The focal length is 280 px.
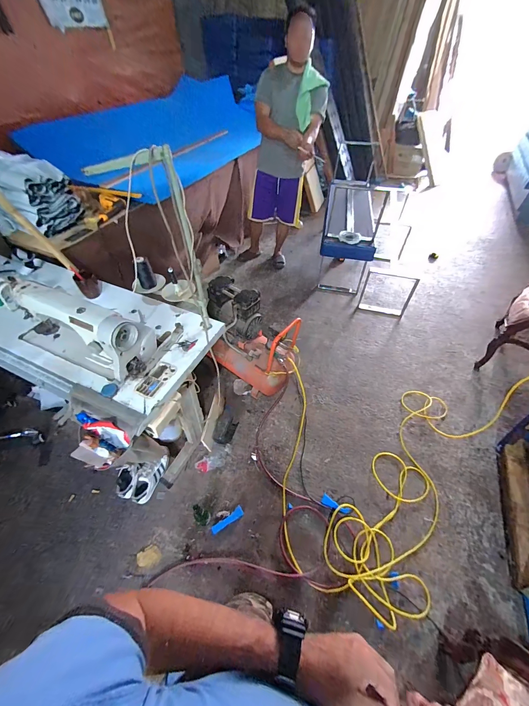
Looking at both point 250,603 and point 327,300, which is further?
point 327,300

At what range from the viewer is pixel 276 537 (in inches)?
50.72

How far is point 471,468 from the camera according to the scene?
152.9 cm

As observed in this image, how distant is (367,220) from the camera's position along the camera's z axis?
97.03 inches

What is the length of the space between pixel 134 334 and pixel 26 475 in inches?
51.63

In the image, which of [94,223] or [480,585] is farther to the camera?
[94,223]

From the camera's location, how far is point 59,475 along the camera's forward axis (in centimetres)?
163.0

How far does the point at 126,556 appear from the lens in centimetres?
125.1

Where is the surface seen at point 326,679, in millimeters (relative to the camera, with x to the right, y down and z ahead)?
(74, 389, 334)

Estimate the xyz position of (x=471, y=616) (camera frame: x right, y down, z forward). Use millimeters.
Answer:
(827, 1054, 1121)

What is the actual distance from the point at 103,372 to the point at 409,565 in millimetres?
1493

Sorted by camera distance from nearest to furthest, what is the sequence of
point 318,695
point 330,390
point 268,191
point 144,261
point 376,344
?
1. point 318,695
2. point 144,261
3. point 330,390
4. point 376,344
5. point 268,191

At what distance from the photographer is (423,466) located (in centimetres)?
150.9

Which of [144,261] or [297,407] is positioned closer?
[144,261]

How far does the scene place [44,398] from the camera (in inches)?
64.57

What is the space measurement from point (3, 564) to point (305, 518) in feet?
4.728

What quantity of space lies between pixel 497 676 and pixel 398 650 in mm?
425

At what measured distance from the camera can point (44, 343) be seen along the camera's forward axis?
1123 mm

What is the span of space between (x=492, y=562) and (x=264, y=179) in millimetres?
2721

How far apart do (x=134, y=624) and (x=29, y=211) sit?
168.4cm

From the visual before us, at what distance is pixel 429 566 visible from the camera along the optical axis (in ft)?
3.985

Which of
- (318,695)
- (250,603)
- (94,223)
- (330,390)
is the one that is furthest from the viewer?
(330,390)

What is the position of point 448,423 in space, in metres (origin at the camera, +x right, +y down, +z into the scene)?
(1.099, 0.423, 1.674)
